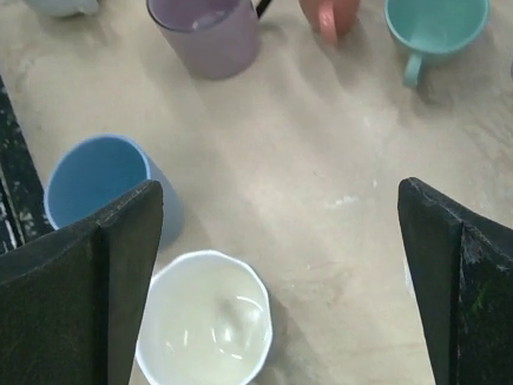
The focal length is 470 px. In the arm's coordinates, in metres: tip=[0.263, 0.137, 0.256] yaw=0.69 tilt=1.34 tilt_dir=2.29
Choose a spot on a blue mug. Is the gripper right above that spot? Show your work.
Blue mug: pixel (105, 164)
Spot straight below the gripper: (328, 288)
Offset right in the picture ≈ -0.163 m
Offset up in the picture ≈ 0.085 m
Picture right, in the arm's axes = (cos(yaw), sin(yaw)) = (cos(0.69), sin(0.69)) = (0.771, 0.637)
Picture up, in the arm's axes = (-sin(yaw), cos(yaw)) = (-0.637, 0.771)
Move = offset right × picture right + offset up × picture up = -0.163 × (0.771, 0.637) + 0.085 × (-0.637, 0.771) = (-0.180, -0.038) m
New position = tip + move = (0.263, 0.137) + (-0.180, -0.038) = (0.083, 0.099) m
Distance to move = √((-0.180)² + (-0.038)²) = 0.184 m
Lined up (within 0.02 m)? 0.184 ≥ 0.02, so no
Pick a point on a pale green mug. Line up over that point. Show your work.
Pale green mug: pixel (438, 1)
Spot straight below the gripper: (328, 288)
Offset right in the picture ≈ 0.116 m
Offset up in the picture ≈ 0.248 m
Picture right, in the arm's axes = (cos(yaw), sin(yaw)) = (cos(0.69), sin(0.69)) = (0.771, 0.637)
Picture up, in the arm's axes = (-sin(yaw), cos(yaw)) = (-0.637, 0.771)
Move = offset right × picture right + offset up × picture up = 0.116 × (0.771, 0.637) + 0.248 × (-0.637, 0.771) = (-0.069, 0.265) m
New position = tip + move = (0.263, 0.137) + (-0.069, 0.265) = (0.194, 0.402) m
Distance to move = √((-0.069)² + 0.265²) = 0.274 m
Lined up to begin with (within 0.02 m)? 0.274 ≥ 0.02, so no
